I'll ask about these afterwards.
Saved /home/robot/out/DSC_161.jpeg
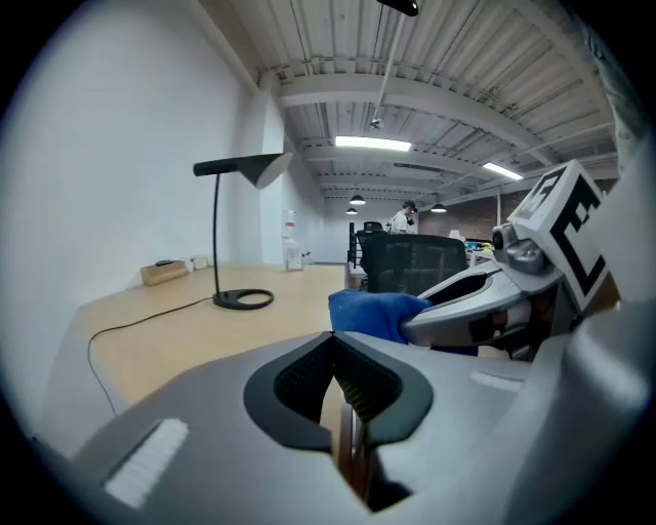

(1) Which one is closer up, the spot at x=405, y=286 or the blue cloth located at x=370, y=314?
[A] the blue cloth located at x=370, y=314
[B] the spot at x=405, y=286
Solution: A
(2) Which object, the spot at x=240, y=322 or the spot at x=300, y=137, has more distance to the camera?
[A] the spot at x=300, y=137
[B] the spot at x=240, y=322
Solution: A
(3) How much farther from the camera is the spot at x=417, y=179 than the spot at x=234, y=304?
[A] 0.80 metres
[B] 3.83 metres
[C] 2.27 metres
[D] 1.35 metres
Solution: B
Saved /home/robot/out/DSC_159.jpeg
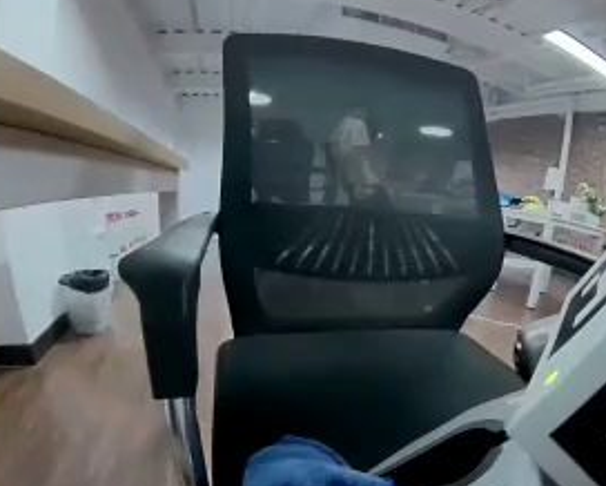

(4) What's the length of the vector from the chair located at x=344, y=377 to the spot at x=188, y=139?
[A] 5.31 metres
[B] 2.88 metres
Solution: A
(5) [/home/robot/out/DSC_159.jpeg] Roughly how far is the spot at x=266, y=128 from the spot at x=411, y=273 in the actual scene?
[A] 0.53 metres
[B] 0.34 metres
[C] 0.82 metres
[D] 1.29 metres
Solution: B
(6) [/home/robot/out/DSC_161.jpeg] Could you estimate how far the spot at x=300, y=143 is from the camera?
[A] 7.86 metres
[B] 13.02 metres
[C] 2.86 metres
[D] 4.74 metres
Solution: C
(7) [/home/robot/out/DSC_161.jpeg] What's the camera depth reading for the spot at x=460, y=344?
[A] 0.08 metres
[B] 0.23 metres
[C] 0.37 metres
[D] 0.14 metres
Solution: A
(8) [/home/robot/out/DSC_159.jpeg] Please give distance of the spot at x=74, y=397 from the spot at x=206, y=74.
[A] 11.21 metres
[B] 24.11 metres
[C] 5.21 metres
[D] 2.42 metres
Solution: C
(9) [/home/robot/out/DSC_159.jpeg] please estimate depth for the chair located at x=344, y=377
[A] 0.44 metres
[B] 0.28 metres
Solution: A
